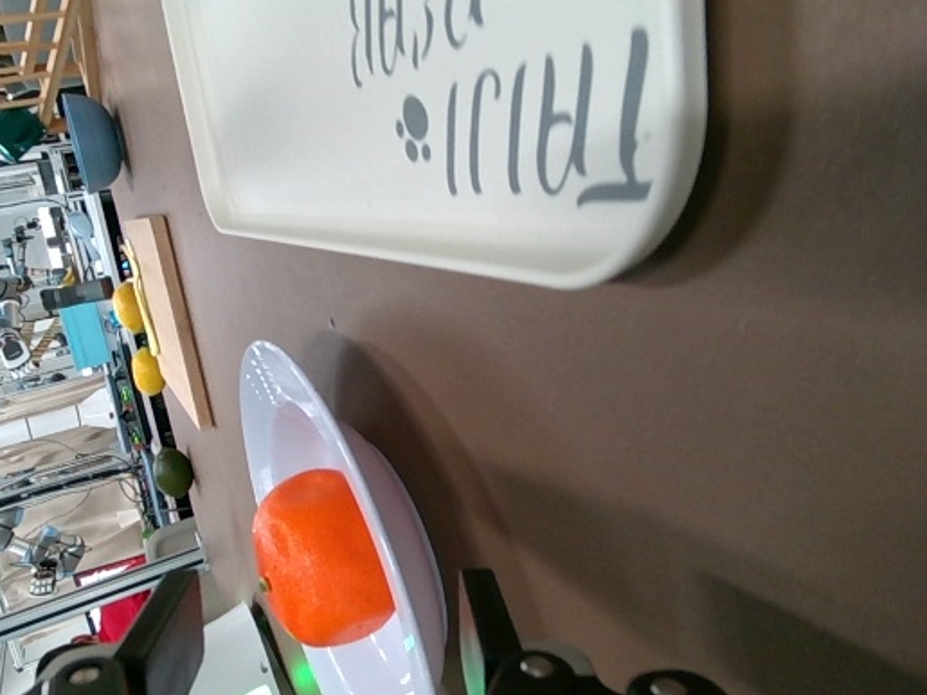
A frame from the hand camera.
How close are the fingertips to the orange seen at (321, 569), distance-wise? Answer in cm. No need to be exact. 11
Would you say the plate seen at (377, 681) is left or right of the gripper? right
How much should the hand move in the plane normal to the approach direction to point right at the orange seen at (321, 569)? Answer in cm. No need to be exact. 1 left; 4 down
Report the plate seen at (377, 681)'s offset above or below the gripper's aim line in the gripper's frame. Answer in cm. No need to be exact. 12 down
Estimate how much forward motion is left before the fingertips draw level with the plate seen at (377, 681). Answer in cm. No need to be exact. 16
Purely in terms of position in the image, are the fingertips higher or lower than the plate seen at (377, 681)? higher
